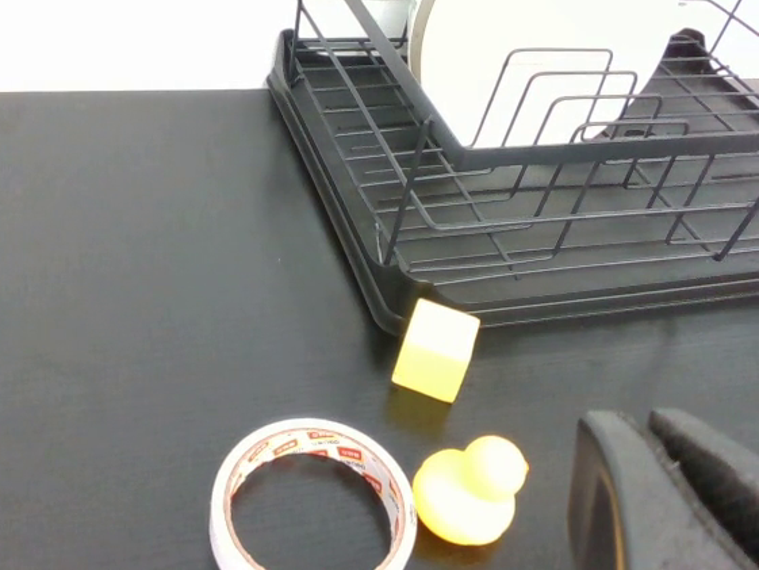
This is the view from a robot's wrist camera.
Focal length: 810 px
> To keep a tool well away from the tape roll, on which side of the yellow duck should it wait, right or left in the image?
right
> If the arm carries something sideways from the yellow cube at (437, 351) to the tape roll, which direction does it move across the picture, right or left?
left
